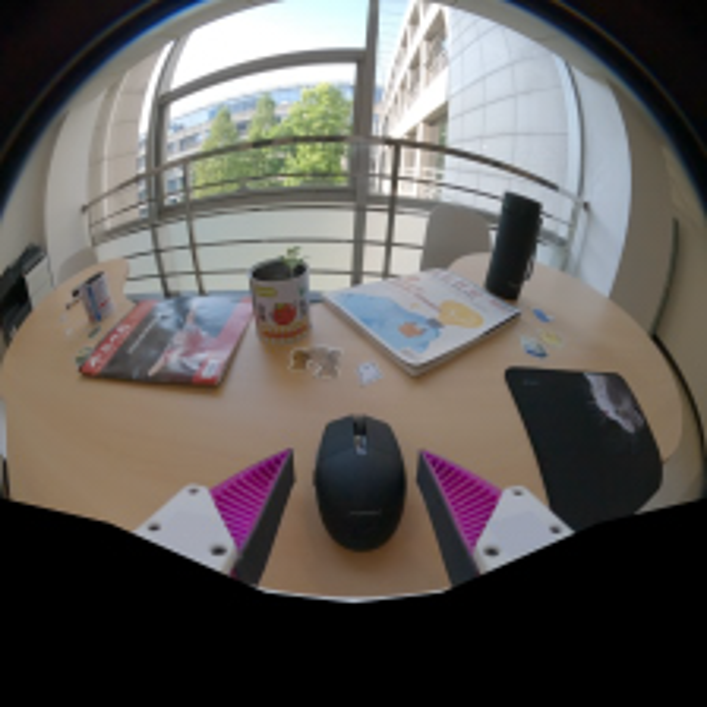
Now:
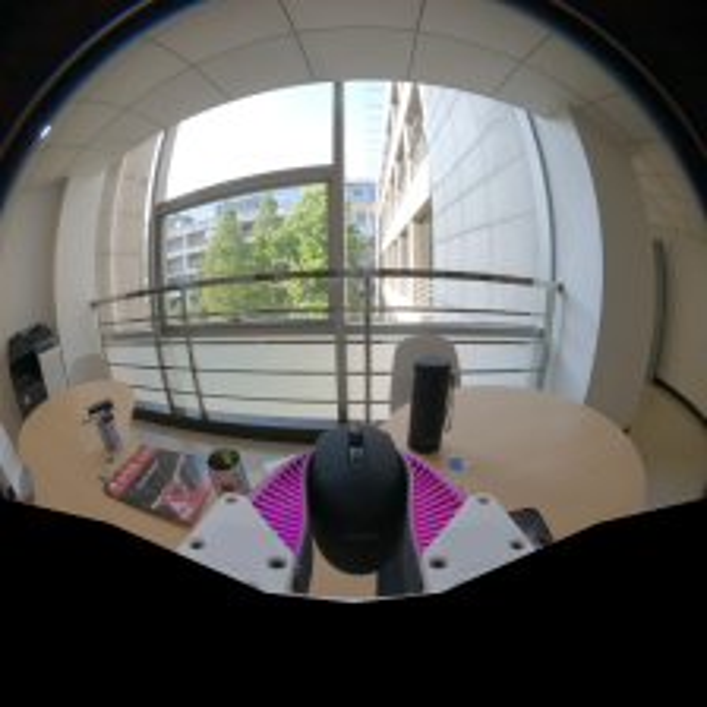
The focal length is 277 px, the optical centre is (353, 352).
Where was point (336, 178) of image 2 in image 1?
[367, 59]
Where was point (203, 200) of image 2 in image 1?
[213, 81]
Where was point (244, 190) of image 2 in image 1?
[263, 68]
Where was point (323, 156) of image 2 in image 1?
[355, 40]
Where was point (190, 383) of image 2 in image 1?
[189, 262]
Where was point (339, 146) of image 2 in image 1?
[373, 32]
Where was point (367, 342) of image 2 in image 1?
[391, 212]
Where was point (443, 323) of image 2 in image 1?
[473, 208]
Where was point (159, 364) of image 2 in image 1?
[154, 247]
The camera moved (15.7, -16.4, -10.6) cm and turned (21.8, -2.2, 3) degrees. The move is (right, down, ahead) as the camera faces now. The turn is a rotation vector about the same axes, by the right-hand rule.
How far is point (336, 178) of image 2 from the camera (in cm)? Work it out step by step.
Match in image 1: (367, 59)
Lens distortion: too large to triangulate
Estimated depth: about 150.8 cm
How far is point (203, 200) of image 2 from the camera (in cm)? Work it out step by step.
Match in image 1: (213, 81)
Lens distortion: too large to triangulate
Estimated depth: about 158.7 cm
